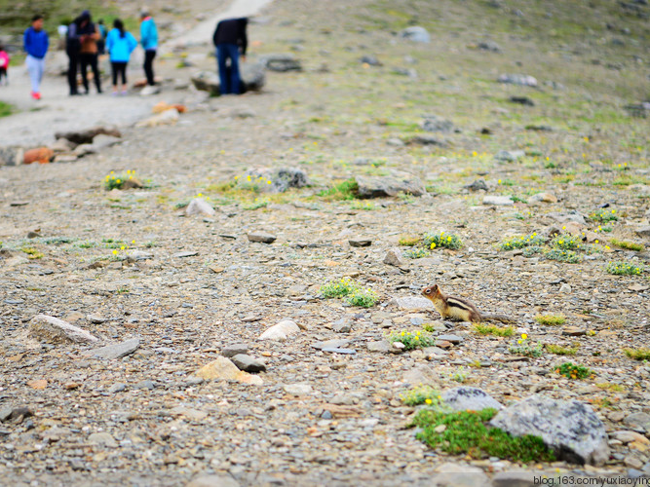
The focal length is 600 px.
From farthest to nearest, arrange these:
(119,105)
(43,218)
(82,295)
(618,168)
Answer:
(119,105) > (618,168) > (43,218) > (82,295)

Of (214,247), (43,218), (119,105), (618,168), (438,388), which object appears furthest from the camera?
(119,105)

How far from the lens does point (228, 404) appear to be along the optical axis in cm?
432

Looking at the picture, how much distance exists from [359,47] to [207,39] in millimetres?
7409

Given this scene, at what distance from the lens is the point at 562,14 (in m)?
39.3

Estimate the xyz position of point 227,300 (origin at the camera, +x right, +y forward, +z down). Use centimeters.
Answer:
(-101, 621, 59)

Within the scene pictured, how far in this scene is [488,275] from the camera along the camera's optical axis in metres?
6.65

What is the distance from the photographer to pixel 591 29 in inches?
1432

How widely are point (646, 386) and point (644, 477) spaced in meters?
1.23

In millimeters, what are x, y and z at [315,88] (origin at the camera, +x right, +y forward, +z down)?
(-327, 19920, -5164)

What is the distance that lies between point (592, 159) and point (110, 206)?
31.3 feet

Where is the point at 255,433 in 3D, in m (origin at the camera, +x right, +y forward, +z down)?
(-0.46, 3.97, 1.26)

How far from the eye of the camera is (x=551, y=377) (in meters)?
4.64

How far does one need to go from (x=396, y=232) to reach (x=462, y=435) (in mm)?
4497

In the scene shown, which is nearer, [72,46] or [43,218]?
[43,218]

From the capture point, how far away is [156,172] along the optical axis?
37.7ft

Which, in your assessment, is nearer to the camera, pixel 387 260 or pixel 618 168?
pixel 387 260

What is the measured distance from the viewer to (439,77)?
75.6 feet

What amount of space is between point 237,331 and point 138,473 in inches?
81.3

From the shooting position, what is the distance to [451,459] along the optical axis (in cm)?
361

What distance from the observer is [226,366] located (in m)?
4.75

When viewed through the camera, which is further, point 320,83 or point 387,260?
point 320,83

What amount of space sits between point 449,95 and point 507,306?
15.1m
